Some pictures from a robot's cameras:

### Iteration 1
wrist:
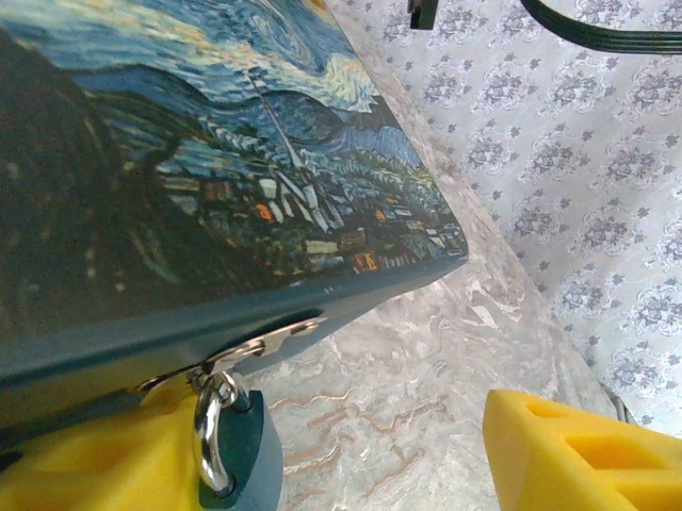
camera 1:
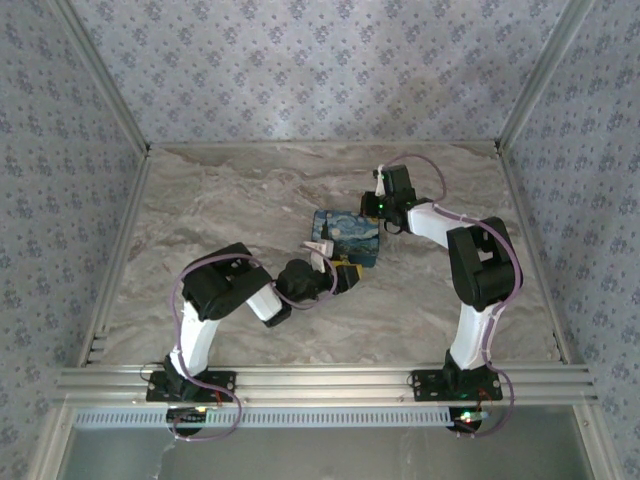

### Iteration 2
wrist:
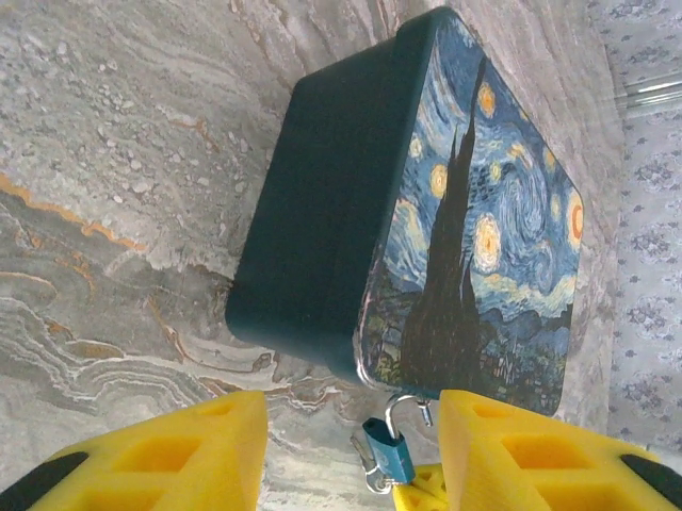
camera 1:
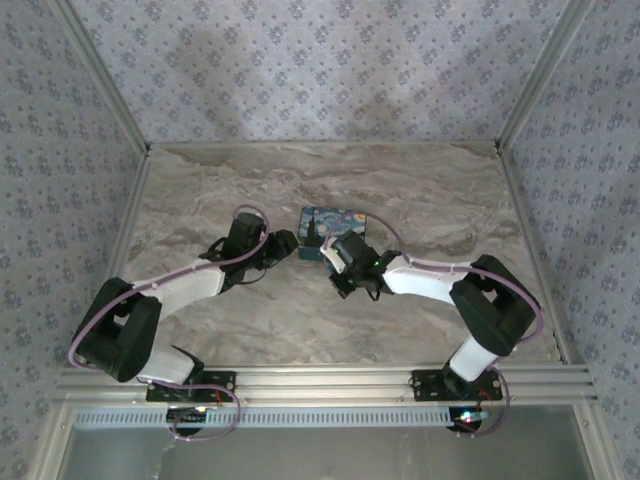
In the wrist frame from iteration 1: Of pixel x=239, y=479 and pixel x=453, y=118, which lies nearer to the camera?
pixel x=239, y=479
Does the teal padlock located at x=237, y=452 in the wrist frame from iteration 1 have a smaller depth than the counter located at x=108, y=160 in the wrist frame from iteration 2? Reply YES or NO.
YES
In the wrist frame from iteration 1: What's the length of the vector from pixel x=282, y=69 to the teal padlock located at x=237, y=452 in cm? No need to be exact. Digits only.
9
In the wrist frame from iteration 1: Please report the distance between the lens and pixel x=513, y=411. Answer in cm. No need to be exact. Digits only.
8
